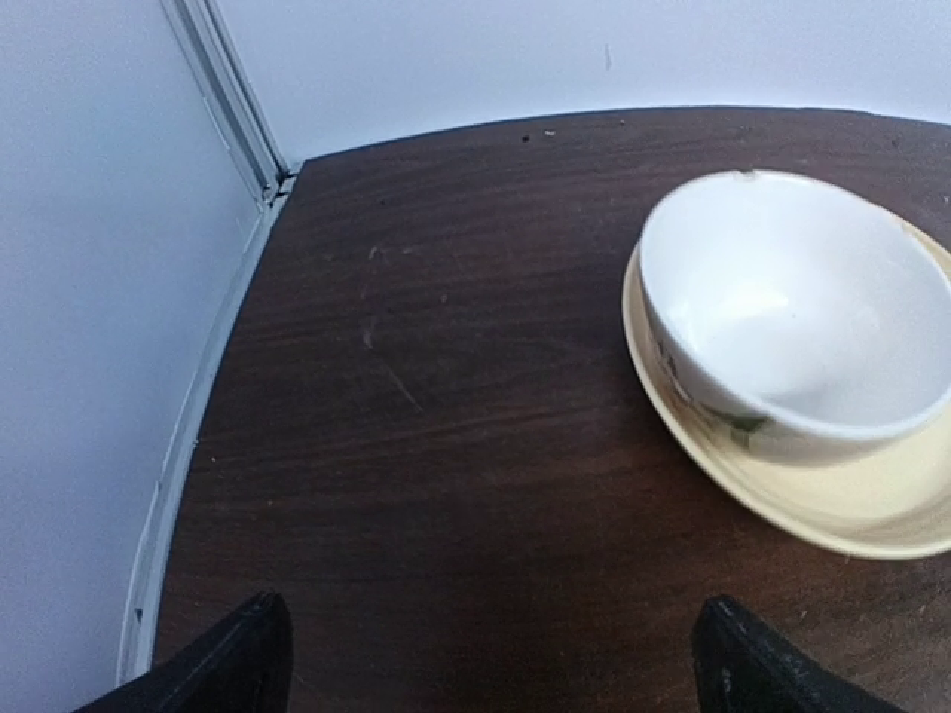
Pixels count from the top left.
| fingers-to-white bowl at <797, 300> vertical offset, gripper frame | Up by 1.5 inches |
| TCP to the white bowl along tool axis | 4.5 inches |
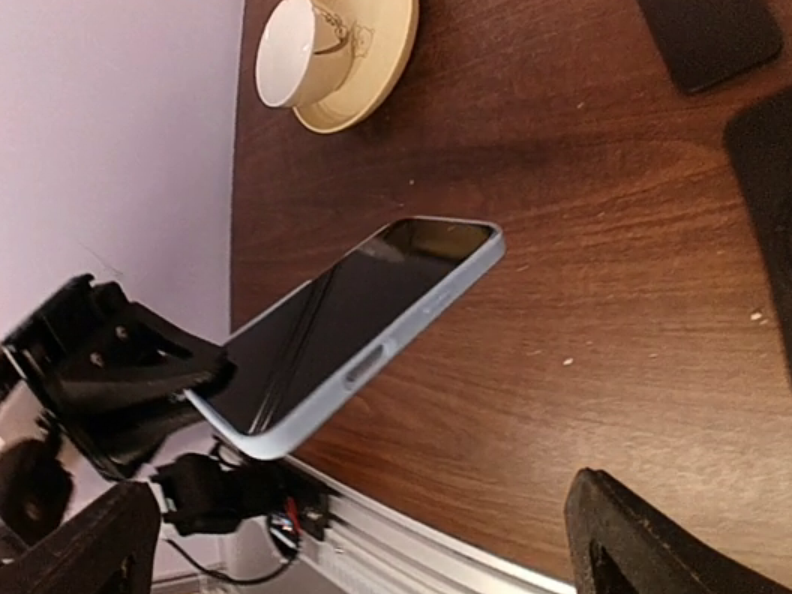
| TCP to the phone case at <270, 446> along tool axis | 2.3 inches |
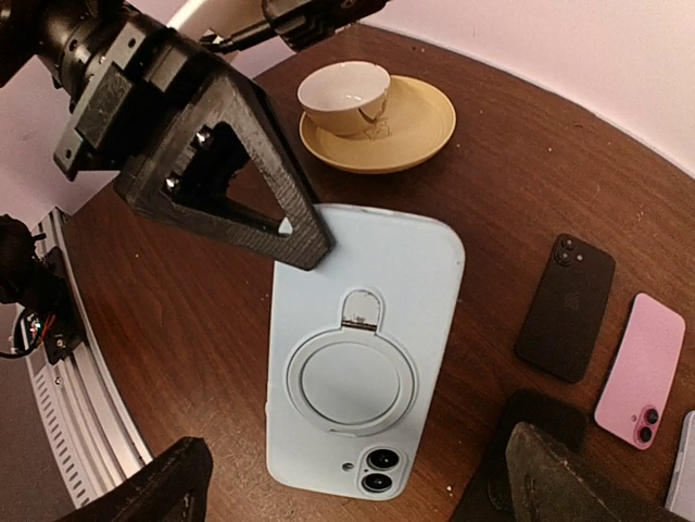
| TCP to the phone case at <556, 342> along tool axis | 6.7 inches |
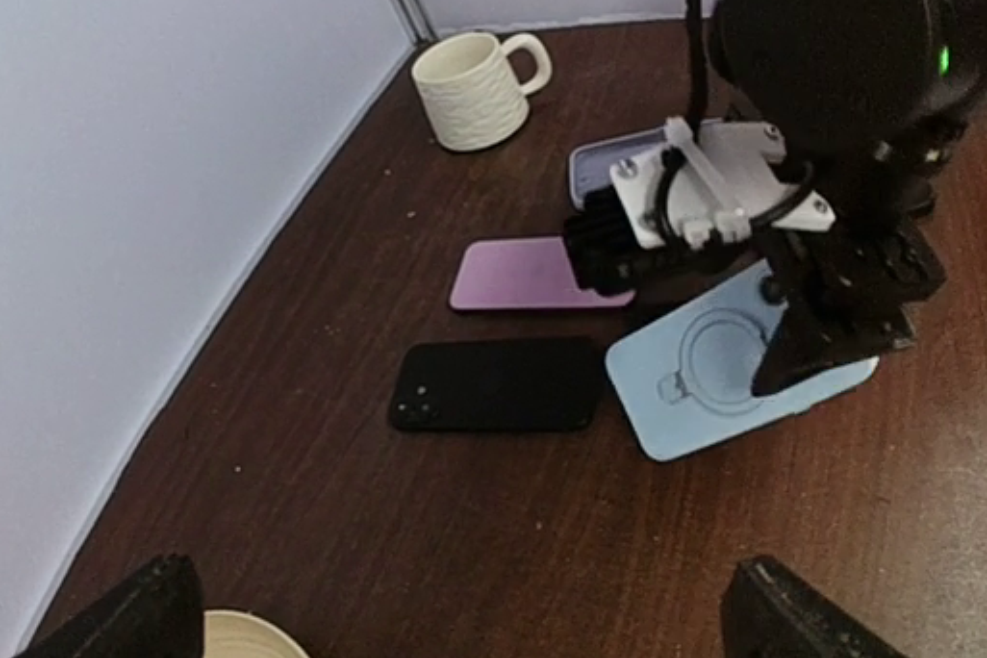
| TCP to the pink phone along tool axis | 15.3 inches |
